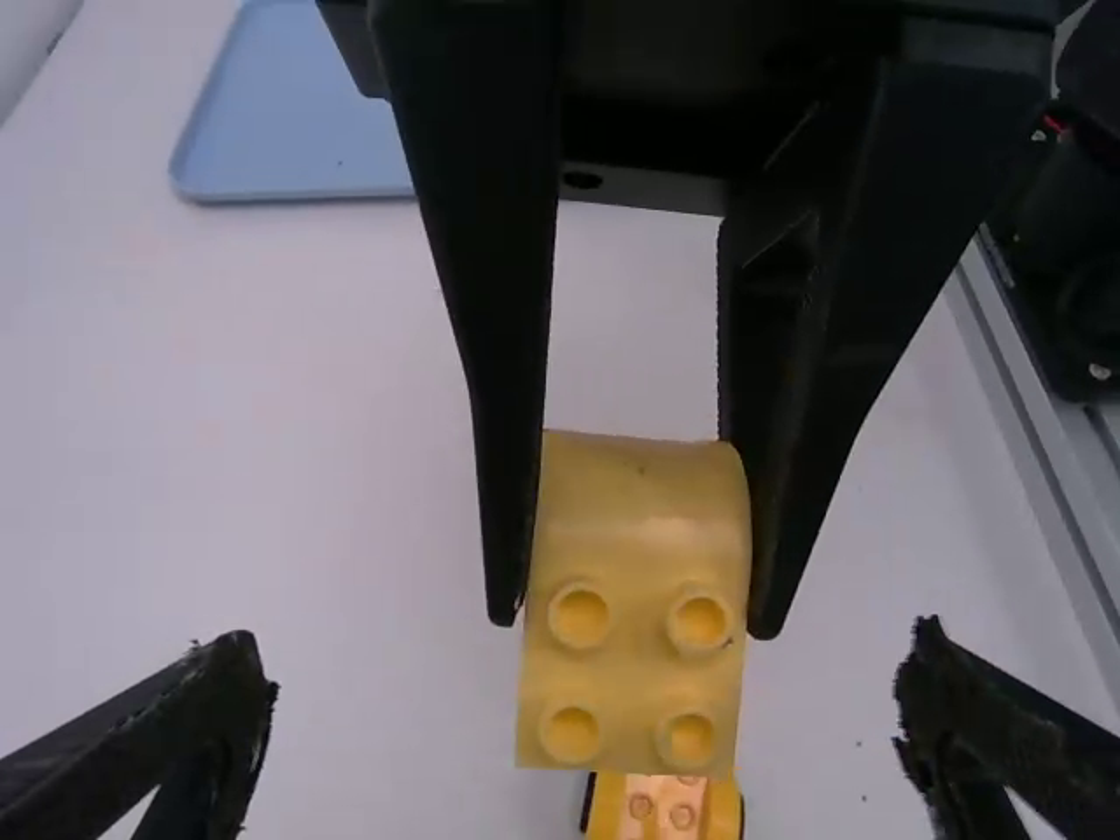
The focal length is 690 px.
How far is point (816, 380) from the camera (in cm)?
8.4
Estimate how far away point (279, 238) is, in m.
0.45
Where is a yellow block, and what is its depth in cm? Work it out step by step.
Location: (639, 597)
Edges: (624, 772), (647, 440)
Size in pixels = sqrt((647 - 624)**2 + (772 - 440)**2) = 333 px
Real size ~ 4.7 cm
Distance from the camera = focal length * real size / size in pixels = 690 * 4.7 / 333 = 9.7 cm
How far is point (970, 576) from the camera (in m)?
0.33
